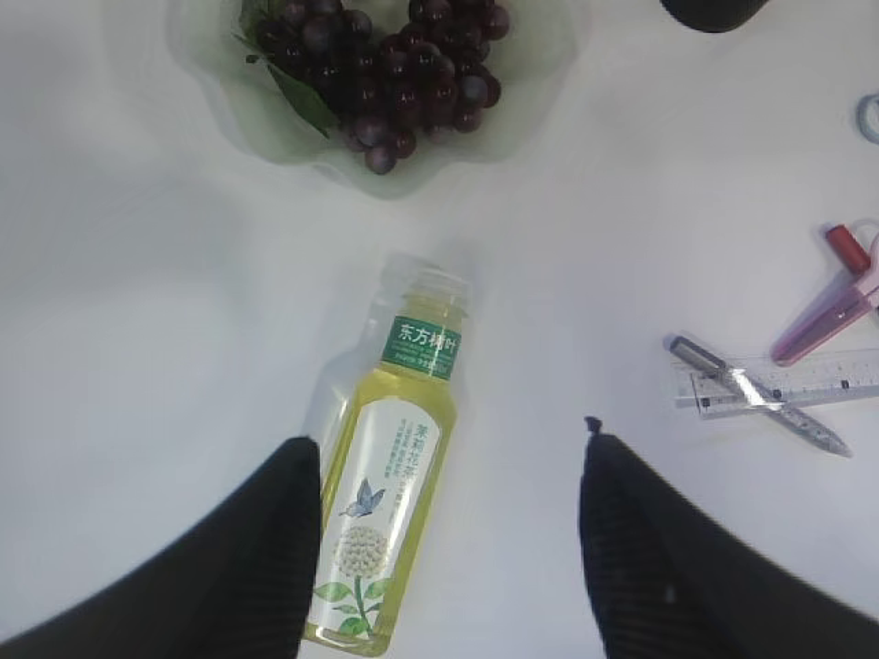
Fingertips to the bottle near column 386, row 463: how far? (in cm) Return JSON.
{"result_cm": 23.6}
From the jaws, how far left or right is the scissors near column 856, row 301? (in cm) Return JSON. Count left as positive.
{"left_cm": -26.1}
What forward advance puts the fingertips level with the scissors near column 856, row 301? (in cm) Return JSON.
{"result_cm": 30.8}
